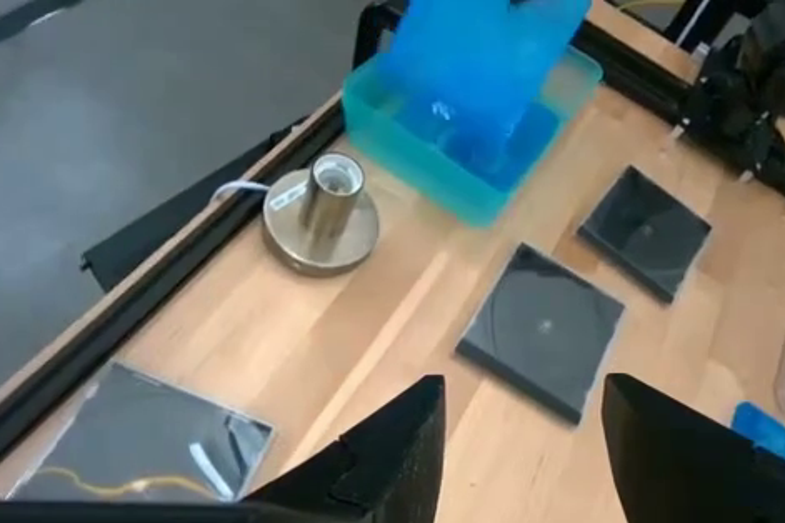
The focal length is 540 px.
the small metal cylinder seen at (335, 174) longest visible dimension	7.0 centimeters
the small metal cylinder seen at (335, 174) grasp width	3.8 centimeters
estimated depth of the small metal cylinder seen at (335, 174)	42.0 centimeters
